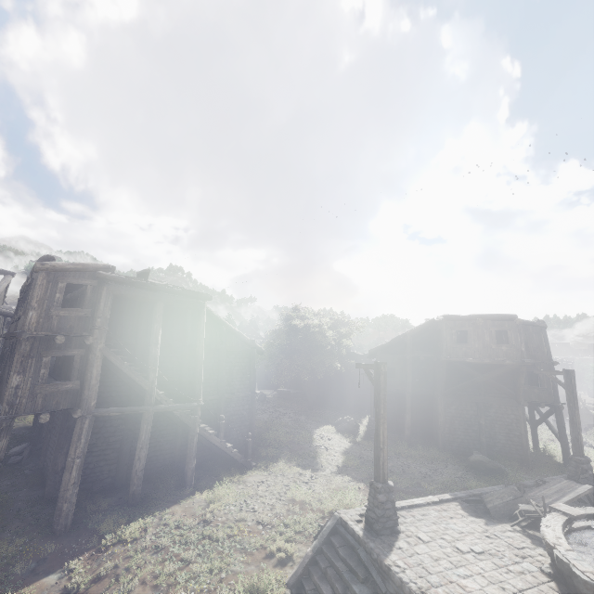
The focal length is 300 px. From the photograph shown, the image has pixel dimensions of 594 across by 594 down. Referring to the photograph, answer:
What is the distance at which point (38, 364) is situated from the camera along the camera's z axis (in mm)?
10836

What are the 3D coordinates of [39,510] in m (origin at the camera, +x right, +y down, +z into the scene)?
(-9.86, 8.19, 11.37)

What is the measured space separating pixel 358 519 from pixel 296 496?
5.12 m

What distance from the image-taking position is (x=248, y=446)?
16531 mm

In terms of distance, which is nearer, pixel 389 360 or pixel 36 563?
pixel 36 563

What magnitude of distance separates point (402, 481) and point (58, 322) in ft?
58.5

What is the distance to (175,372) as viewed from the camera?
1639cm

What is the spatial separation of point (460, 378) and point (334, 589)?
18.2 m

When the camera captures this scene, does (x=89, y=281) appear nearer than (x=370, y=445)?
Yes

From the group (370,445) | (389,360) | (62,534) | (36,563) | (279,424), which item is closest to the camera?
(36,563)

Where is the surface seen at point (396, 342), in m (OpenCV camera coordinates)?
(8.81, 4.06, 26.23)

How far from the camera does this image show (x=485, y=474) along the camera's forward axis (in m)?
17.4

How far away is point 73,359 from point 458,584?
14.0 meters

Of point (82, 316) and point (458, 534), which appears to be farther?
point (82, 316)

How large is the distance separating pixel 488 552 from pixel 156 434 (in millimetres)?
14325

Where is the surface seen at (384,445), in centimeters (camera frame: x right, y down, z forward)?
(270, 458, 914)

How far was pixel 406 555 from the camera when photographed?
25.1 ft

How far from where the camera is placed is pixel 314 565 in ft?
28.2

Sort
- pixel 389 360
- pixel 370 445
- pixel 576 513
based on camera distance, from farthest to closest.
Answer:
pixel 389 360 > pixel 370 445 > pixel 576 513

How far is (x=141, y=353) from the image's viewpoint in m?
15.1

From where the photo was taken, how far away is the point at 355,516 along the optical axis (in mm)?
9242

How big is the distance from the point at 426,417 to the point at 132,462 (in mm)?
22914

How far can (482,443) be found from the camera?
2048 centimetres
